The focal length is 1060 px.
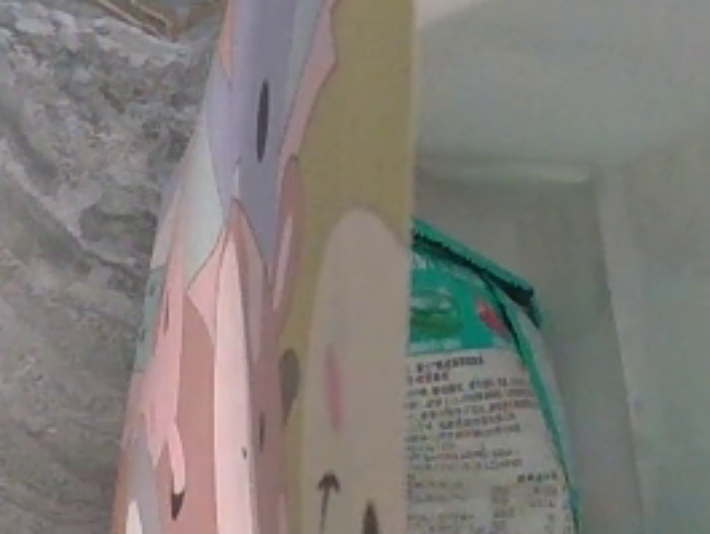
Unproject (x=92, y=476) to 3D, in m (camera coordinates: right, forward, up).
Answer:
(-0.075, 0.293, -0.059)

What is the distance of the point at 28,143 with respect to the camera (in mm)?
306

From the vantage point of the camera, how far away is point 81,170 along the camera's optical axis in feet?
1.016

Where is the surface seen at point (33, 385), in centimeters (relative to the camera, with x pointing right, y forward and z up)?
(-9.1, 29.3, -3.3)

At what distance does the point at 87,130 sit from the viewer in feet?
1.025

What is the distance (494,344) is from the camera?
0.782 feet

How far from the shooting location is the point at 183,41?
1.072 ft

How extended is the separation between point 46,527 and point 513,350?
0.141 m

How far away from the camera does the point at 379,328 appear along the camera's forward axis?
0.195ft

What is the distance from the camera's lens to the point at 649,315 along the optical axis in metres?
0.277

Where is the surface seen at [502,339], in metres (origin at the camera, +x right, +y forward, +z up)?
(0.033, 0.242, -0.017)

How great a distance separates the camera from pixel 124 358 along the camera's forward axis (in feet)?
0.990

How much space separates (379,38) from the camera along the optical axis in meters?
0.063

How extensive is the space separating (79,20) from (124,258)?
72 mm
